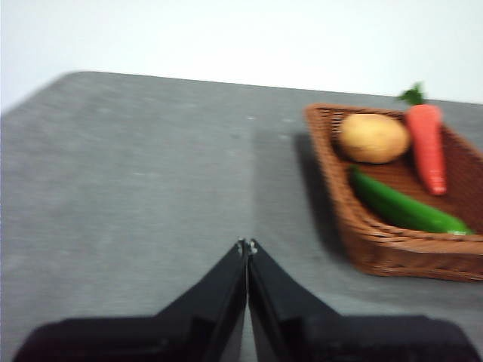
Tell me the sideways offset of the brown wicker basket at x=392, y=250 relative to the end effector. [cm] Number only. Use signs: + is right.
=> 10
How far off is the dark-green pepper from the hand's fingertips? [cm] Number only.
=> 24
Determine the axial distance between the fingertips and the yellow-brown potato. [cm] Number only.
=> 29
how far the red-orange carrot from gripper fingers
[cm] Number only.
=> 36
How far is it, along the gripper's heading, from the fingertips to the brown wicker basket? [cm] Number only.
=> 9
Does reaching the yellow-brown potato mean moving the hand left or right?
=> right
